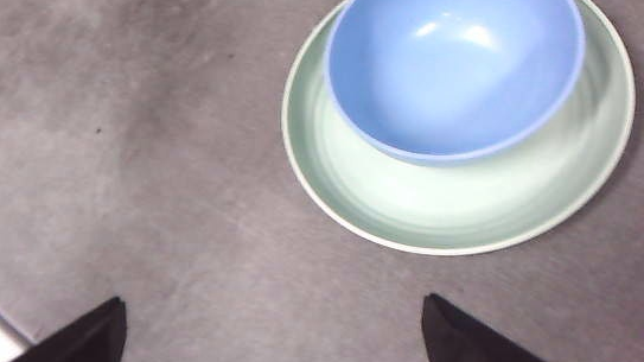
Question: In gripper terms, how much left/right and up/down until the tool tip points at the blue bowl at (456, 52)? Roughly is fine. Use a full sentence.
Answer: The in-plane displacement between the gripper axis and the blue bowl amounts to 121 mm to the right and 25 mm up.

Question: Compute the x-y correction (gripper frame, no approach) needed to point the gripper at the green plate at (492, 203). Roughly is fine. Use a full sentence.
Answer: To center the green plate at (492, 203) on the tool axis, the gripper moves 128 mm to the right and 52 mm down.

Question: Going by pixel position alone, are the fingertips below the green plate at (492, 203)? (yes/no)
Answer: Yes.

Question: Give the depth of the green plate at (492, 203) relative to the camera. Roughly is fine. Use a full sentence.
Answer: The estimated depth of the green plate from the camera is 315 mm.

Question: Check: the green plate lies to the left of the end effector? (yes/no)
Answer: No.

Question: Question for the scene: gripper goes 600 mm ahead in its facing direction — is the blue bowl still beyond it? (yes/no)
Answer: No.

